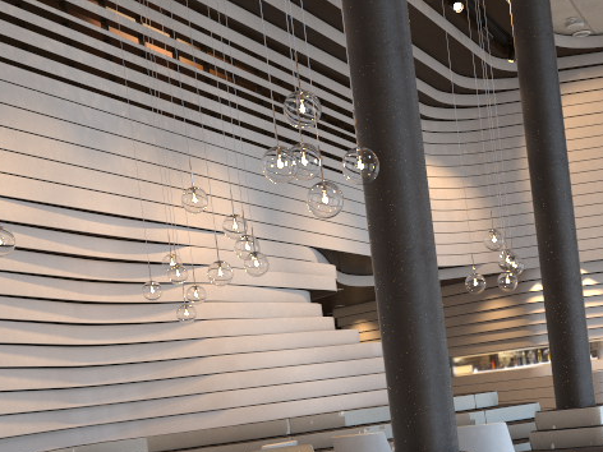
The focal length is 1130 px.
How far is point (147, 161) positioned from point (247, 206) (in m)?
1.90

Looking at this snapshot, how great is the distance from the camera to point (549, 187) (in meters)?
10.5

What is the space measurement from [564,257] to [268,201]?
381 cm

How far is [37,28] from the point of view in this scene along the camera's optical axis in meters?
9.72

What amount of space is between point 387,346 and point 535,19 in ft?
17.4

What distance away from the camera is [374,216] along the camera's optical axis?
6.47 m

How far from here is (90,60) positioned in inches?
402

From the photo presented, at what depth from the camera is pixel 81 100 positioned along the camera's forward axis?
393 inches

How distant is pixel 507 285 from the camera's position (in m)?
9.29

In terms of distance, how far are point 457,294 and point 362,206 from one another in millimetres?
5081

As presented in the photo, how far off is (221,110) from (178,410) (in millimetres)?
3248

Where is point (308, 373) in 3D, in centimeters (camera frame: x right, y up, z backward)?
(7, -154, -1183)

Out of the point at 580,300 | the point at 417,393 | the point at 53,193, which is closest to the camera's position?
the point at 417,393

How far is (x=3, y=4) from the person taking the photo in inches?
365

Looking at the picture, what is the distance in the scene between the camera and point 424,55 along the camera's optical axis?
16.6 m

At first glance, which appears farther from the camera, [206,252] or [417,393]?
[206,252]

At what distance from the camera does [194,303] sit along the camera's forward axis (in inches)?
382

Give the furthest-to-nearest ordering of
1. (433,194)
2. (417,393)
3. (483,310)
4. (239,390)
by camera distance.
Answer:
(483,310) > (433,194) > (239,390) > (417,393)

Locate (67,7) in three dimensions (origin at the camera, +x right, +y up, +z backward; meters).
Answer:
(-1.99, 1.84, -10.35)

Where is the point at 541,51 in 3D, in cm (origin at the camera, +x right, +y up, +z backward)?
(222, 160, -1065)

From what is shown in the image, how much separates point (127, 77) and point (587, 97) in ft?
32.3

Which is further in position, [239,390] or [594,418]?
[239,390]

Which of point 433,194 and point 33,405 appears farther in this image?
point 433,194
